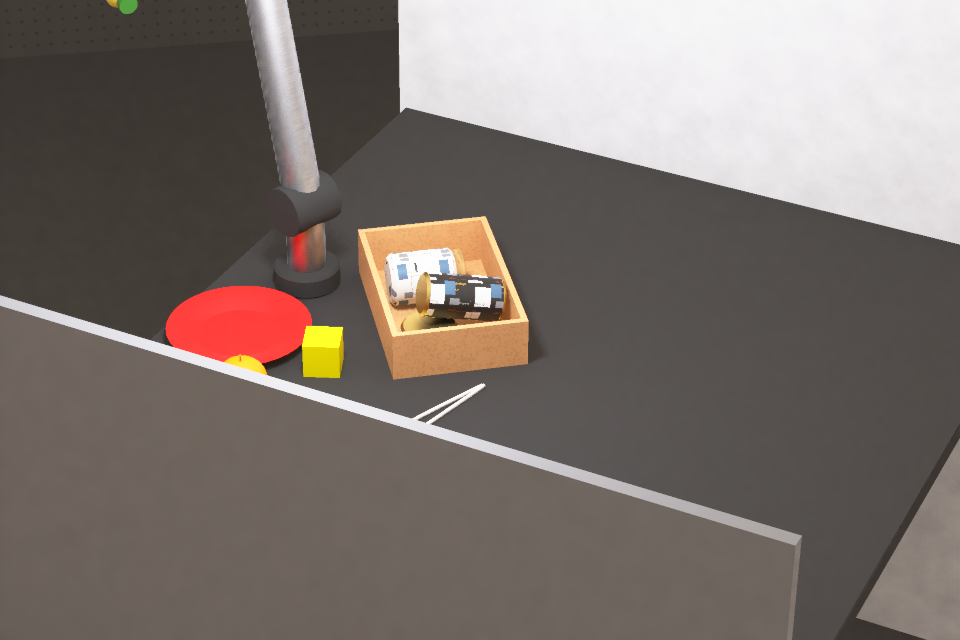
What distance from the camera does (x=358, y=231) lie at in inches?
150.02

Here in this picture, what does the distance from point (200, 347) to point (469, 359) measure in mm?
399

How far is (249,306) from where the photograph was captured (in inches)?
148.01

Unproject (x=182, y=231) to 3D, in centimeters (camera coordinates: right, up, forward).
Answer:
(-65.6, 19.5, 549.2)

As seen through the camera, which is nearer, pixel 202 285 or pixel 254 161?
pixel 202 285

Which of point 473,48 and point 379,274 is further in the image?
point 473,48

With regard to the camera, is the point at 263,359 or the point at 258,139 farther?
the point at 258,139

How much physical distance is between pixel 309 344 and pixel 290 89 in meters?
0.38

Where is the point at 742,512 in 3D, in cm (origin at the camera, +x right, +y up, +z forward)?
(35.3, -25.9, 335.3)

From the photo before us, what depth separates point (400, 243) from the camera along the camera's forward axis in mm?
3833

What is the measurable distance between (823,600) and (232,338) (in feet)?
3.29

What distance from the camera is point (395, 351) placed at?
358.5cm

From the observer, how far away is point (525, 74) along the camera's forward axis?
4.15 metres

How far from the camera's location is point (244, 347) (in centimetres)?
367.2

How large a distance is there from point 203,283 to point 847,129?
183.5 centimetres

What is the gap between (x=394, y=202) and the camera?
4.03 meters

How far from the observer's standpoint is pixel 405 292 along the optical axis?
3727mm
